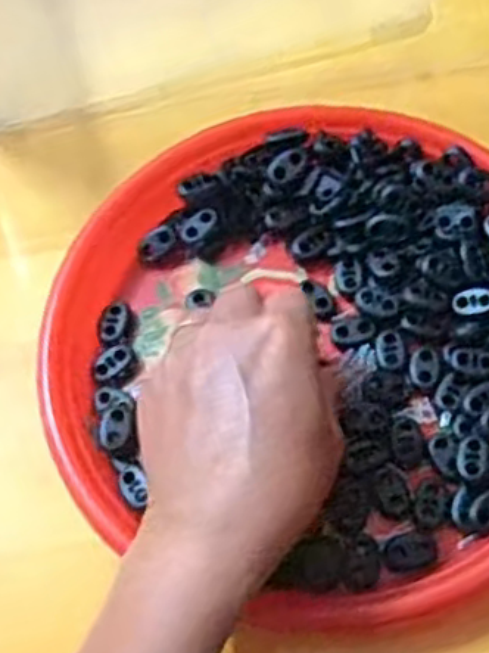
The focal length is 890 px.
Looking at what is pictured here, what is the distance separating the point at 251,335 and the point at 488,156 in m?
0.169

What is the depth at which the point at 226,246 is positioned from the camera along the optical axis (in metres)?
0.435

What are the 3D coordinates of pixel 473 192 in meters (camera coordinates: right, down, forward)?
(0.105, -0.061, 0.405)

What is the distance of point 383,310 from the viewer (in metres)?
0.401

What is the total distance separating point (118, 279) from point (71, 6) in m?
0.187

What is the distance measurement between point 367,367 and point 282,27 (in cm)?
21.7

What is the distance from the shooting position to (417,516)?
1.189 ft

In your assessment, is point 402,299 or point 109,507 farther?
point 402,299

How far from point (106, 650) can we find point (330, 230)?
8.54 inches

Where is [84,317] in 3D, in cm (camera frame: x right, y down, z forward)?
(-7.1, -0.4, 40.8)

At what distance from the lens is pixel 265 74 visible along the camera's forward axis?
1.627ft

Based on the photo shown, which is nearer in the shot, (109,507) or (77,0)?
(109,507)

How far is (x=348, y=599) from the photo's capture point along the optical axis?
0.352 meters

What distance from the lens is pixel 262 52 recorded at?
0.501m

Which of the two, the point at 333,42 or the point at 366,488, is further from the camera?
the point at 333,42

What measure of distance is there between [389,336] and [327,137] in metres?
0.102

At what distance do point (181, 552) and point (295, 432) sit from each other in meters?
0.056

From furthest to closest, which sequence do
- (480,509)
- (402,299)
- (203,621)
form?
1. (402,299)
2. (480,509)
3. (203,621)

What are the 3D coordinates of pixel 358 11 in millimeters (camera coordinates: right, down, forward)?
(63, -173, 498)

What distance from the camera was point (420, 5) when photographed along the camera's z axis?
48.9cm

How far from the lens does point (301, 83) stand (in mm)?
493

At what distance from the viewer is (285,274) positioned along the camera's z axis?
422 mm

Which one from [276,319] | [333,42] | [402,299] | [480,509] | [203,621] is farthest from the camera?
[333,42]
